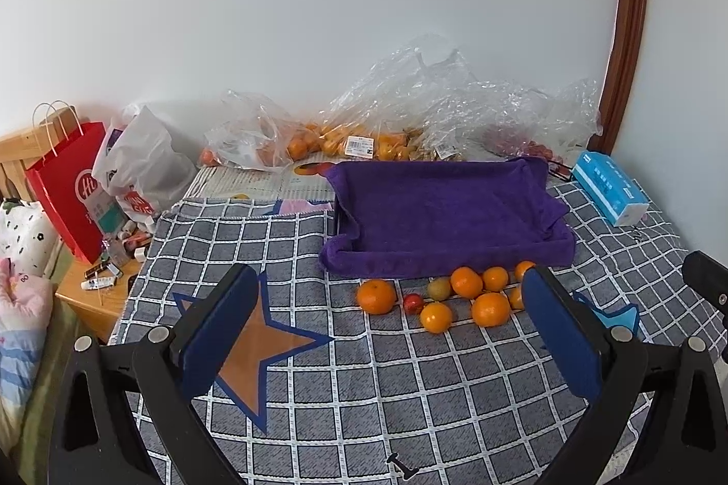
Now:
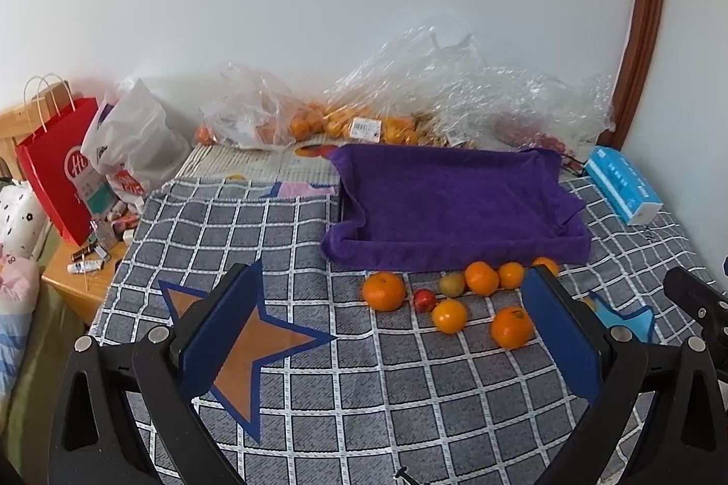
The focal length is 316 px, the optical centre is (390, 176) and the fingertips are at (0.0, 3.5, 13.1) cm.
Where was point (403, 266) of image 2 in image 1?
[395, 274]
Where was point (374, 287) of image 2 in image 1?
[367, 292]
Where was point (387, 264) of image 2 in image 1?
[380, 272]
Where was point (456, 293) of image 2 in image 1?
[443, 297]
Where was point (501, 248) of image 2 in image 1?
[487, 253]
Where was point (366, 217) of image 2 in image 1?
[360, 230]
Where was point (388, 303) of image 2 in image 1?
[380, 306]
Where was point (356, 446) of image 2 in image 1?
[351, 435]
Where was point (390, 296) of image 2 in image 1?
[381, 300]
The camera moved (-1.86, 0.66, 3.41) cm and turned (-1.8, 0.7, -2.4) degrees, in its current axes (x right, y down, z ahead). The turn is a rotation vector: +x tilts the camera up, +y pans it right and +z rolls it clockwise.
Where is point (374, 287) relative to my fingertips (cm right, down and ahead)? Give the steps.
In image 1: (367, 292)
Lens distortion: too large to triangulate
Estimated depth ≈ 28.9 cm
Right of the camera ≈ -1.5 cm
Down from the camera ≈ 10.6 cm
Offset = (right, down, depth) − fingertips = (-1.5, 10.6, 28.9) − (0.0, 3.5, 13.1) = (-1.5, 7.1, 15.8) cm
Would closing now pinch that exact spot? no
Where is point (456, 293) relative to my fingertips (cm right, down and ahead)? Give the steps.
In image 1: (443, 297)
Lens distortion: too large to triangulate
Estimated depth ≈ 30.6 cm
Right of the camera ≈ 6.8 cm
Down from the camera ≈ 12.1 cm
Offset = (right, down, depth) − fingertips = (6.8, 12.1, 30.6) − (0.0, 3.5, 13.1) = (6.8, 8.6, 17.5) cm
Would closing now pinch that exact spot? no
